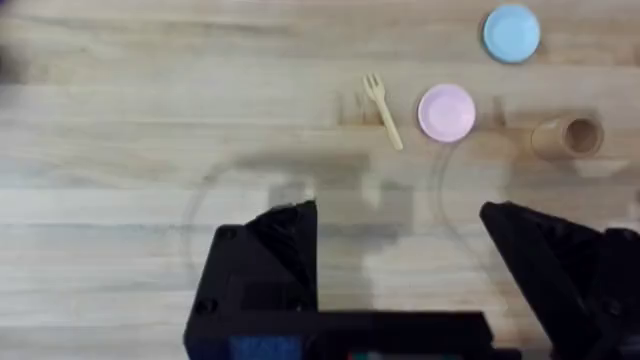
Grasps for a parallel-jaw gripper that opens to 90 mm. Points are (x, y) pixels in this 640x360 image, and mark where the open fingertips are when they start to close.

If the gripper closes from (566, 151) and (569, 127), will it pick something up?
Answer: No

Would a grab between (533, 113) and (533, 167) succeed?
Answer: No

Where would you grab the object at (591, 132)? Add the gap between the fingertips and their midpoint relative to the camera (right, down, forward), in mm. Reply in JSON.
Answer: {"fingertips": [[561, 109], [569, 166]], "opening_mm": 77, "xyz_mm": [332, -60, 488]}

